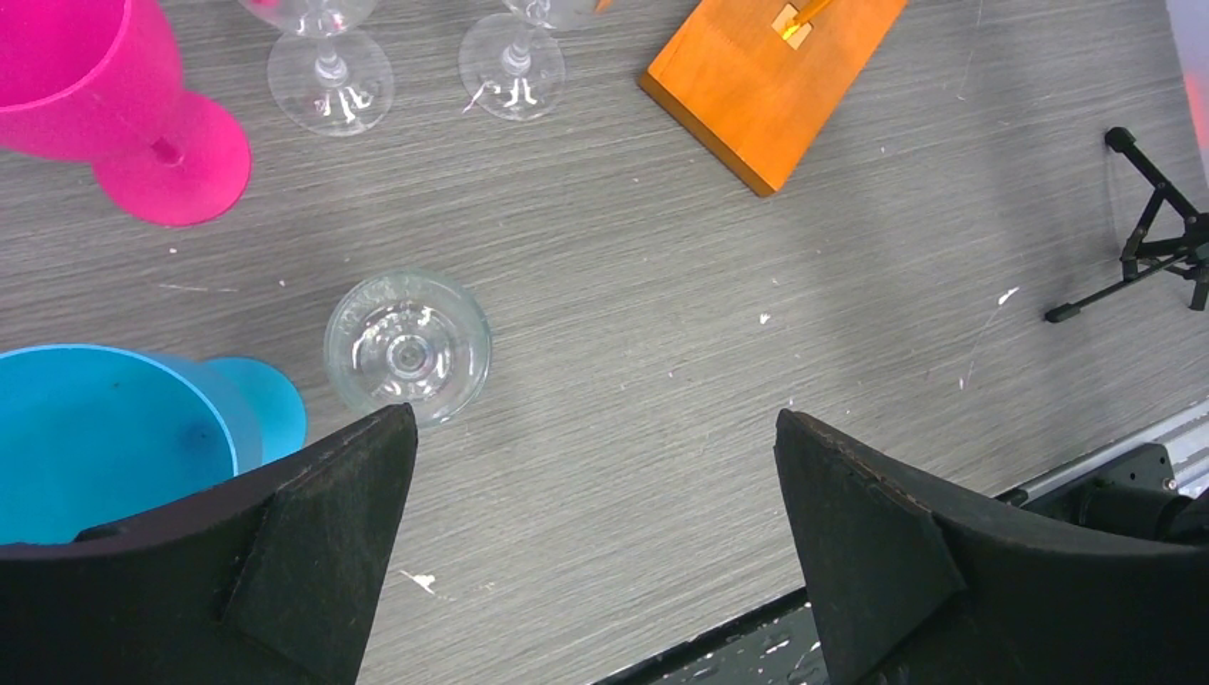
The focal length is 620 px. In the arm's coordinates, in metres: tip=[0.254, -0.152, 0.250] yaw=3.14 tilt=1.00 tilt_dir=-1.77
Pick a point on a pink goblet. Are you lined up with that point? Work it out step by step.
Pink goblet: at (99, 106)
Spot straight below the gripper: (480, 411)
Gap right in the picture ≈ -0.139 m
Gap up in the picture ≈ 0.098 m
Picture right, in the arm's axes = (cos(yaw), sin(yaw)) = (cos(3.14), sin(3.14)) = (-1.000, 0.002)
Picture up, in the arm's axes = (-sin(yaw), cos(yaw)) = (-0.002, -1.000)
Move = gap right × picture right + gap up × picture up = -0.139 × (-1.000, 0.002) + 0.098 × (-0.002, -1.000) = (0.139, -0.098) m
Goal = tip + move = (0.254, -0.152) + (0.139, -0.098) = (0.393, -0.250) m
Length of the move = √(0.139² + (-0.098)²) = 0.170 m
Lined up (within 0.02 m)? 0.170 ≥ 0.02, so no
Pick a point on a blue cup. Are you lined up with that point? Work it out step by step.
Blue cup: at (90, 438)
Spot straight below the gripper: (480, 411)
Gap right in the picture ≈ -0.157 m
Gap up in the picture ≈ -0.009 m
Picture right, in the arm's axes = (cos(yaw), sin(yaw)) = (cos(3.14), sin(3.14)) = (-1.000, 0.002)
Picture up, in the arm's axes = (-sin(yaw), cos(yaw)) = (-0.002, -1.000)
Move = gap right × picture right + gap up × picture up = -0.157 × (-1.000, 0.002) + (-0.009) × (-0.002, -1.000) = (0.157, 0.009) m
Goal = tip + move = (0.254, -0.152) + (0.157, 0.009) = (0.411, -0.143) m
Length of the move = √(0.157² + 0.009²) = 0.157 m
Lined up (within 0.02 m)? 0.157 ≥ 0.02, so no
